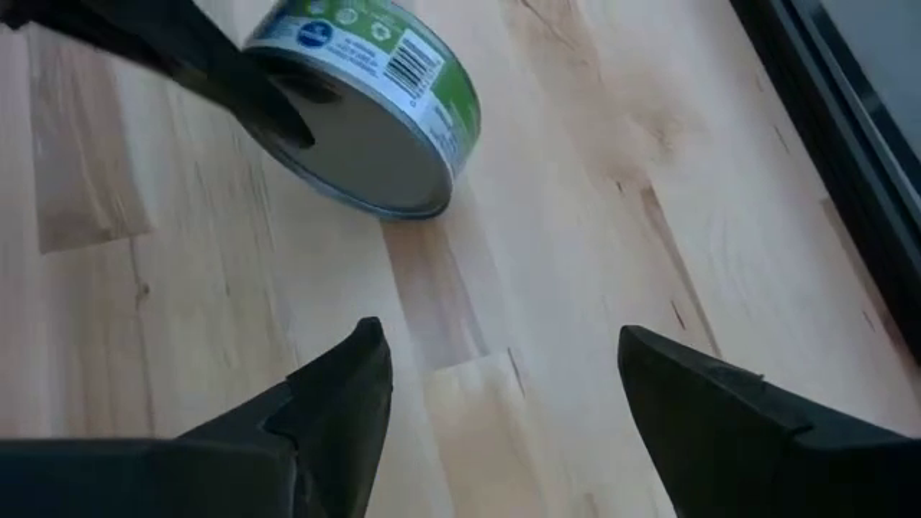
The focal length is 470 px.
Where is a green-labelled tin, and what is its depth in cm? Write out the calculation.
Pixel: (371, 78)
Edges: (247, 46), (471, 148)
Span in the image = sqrt((471 - 247)^2 + (148 - 46)^2) = 246 px
Real span ≈ 7.2 cm
Distance = focal length * real span / span in the image = 470 * 7.2 / 246 = 13.8 cm
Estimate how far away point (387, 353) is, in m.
0.103
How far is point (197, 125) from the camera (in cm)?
20.5
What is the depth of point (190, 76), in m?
0.121
